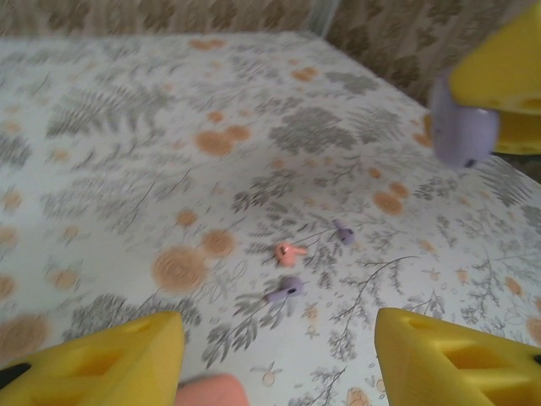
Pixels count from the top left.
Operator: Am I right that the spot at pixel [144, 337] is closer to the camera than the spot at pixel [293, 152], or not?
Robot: yes
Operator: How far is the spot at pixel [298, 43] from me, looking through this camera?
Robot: 70.2 centimeters
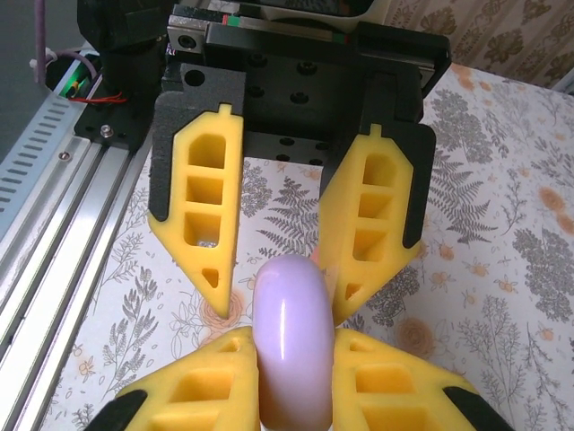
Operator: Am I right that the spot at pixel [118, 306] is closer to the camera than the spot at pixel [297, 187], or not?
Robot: yes
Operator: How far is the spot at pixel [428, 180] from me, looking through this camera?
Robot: 11.1 centimeters
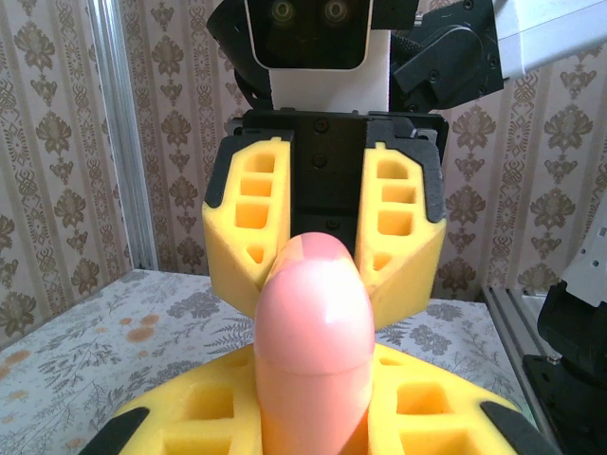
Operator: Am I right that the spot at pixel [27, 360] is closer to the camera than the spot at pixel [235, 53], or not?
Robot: no
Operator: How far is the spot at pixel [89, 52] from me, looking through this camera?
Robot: 69.3 centimeters
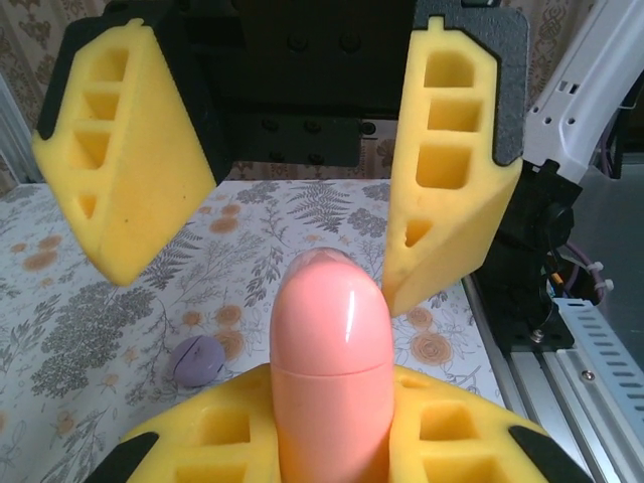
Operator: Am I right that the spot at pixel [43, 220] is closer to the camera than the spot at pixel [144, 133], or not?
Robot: no
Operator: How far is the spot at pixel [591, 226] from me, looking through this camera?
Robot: 53.7 centimeters
